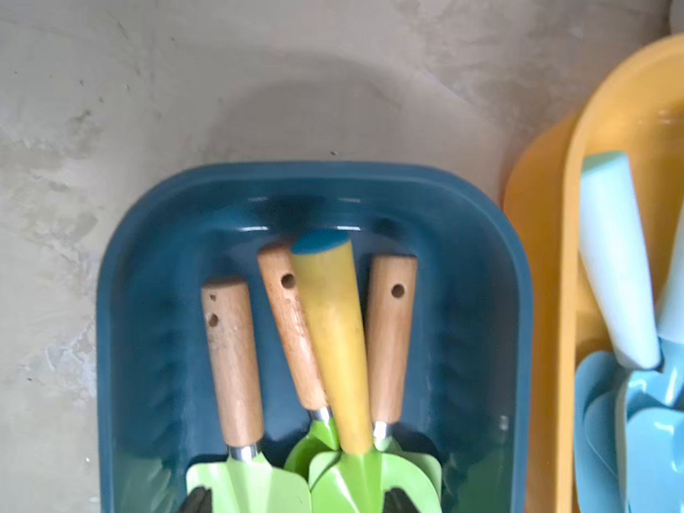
Measure the gap from the fingertips to the dark blue bin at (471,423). (Unit: centimetres) Answer in a sentence.
From the fingertips, the distance to the dark blue bin comes to 10.9 centimetres.
What's the depth of the yellow handle at (324,265) in this frame? (Unit: centimetres) Answer in a sentence.
The photo places the yellow handle at (324,265) at a depth of 14.4 centimetres.
Say the move that gets the fingers lined up with the yellow handle at (324,265). (Unit: centimetres) Answer in a sentence.
The end effector points straight at the yellow handle at (324,265) after shifting 0.7 centimetres right and 3.3 centimetres up.
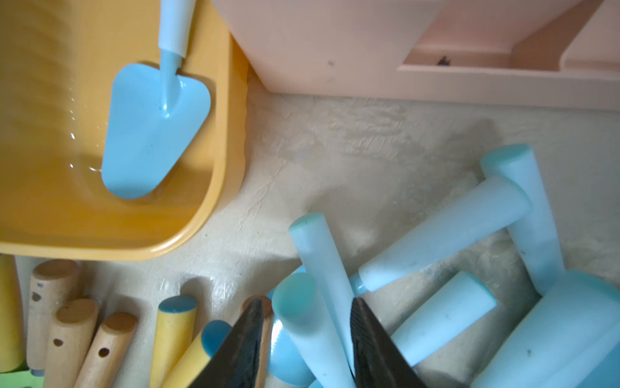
Measure the gap from the fingertips to the blue shovel. (Unit: centimetres) Answer in a sentence.
From the fingertips, the distance to the blue shovel comes to 16.4 centimetres.
What's the depth of the yellow box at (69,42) in this frame? (Unit: centimetres) Answer in a sentence.
The photo places the yellow box at a depth of 16.6 centimetres.
Say the move that gets the fingers lined up with the yellow box. (Unit: centimetres) Answer in a sentence.
The end effector points straight at the yellow box after shifting 18.3 centimetres left and 10.9 centimetres up.
